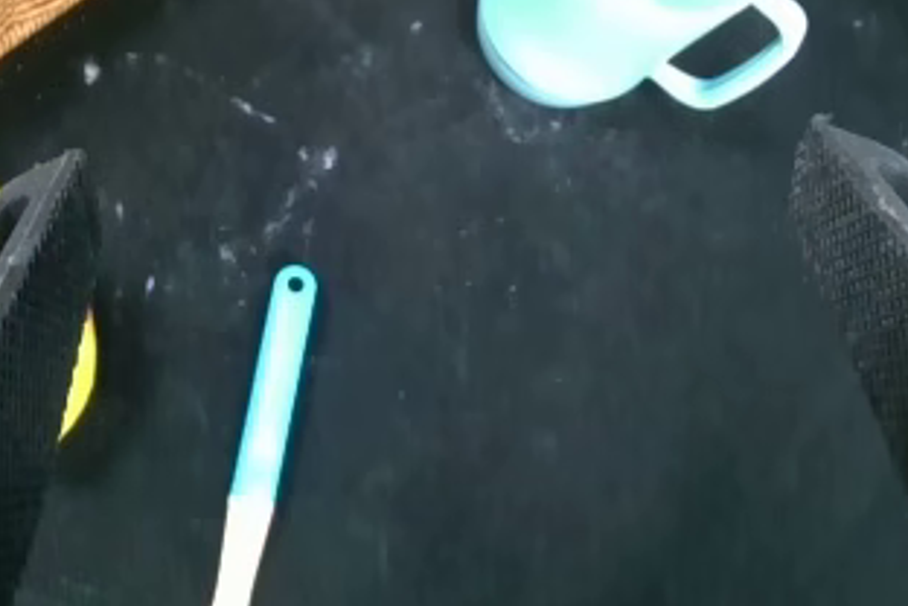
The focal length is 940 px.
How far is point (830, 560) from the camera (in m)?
0.349
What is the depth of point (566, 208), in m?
0.366
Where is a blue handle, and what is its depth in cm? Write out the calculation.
Location: (292, 289)
Opposite edges: (253, 494), (299, 269)
Size in pixels = √((299 - 253)² + (494 - 269)²) = 230 px
Real size ≈ 7.4 cm
Depth = focal length × real size / size in pixels = 940 × 7.4 / 230 = 30.2 cm
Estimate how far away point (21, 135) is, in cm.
32.7
